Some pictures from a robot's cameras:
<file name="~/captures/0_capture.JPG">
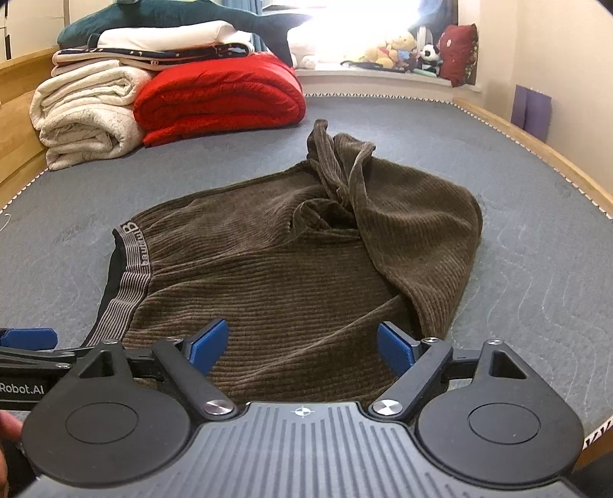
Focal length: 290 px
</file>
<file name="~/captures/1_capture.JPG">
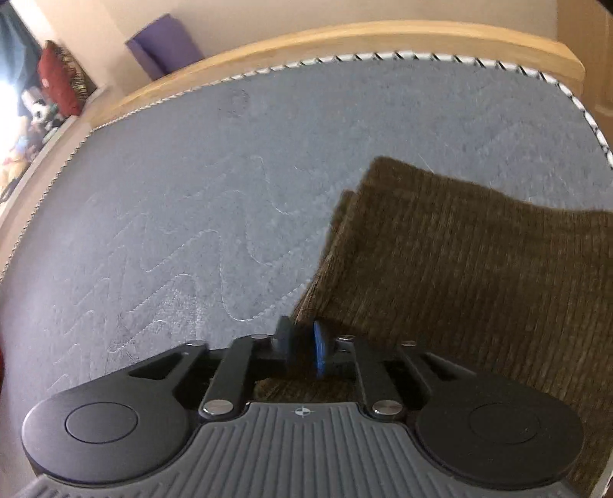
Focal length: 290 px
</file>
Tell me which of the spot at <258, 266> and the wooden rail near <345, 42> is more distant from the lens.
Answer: The wooden rail near <345, 42> lies farther out.
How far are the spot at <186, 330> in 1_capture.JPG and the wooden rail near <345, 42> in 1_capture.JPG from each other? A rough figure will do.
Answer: I'd say 46 centimeters.
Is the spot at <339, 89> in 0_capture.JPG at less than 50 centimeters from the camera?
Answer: nope
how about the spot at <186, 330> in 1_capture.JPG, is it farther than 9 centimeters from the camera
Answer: yep
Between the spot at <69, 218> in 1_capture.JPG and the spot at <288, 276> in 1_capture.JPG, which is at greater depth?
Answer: Looks like the spot at <69, 218> in 1_capture.JPG.
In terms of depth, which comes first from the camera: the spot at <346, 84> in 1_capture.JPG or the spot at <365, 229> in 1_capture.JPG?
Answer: That would be the spot at <365, 229> in 1_capture.JPG.
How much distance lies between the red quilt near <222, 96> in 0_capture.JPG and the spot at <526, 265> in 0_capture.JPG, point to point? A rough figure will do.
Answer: They're about 87 centimeters apart.
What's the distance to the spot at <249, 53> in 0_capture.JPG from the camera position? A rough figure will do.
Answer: Its depth is about 77 centimeters.
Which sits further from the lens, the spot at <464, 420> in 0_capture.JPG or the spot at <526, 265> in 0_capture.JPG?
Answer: That's the spot at <526, 265> in 0_capture.JPG.
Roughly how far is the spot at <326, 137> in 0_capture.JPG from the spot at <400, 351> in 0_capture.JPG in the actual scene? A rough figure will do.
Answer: Approximately 52 centimeters.
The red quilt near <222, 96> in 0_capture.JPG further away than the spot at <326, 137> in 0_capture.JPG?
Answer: yep
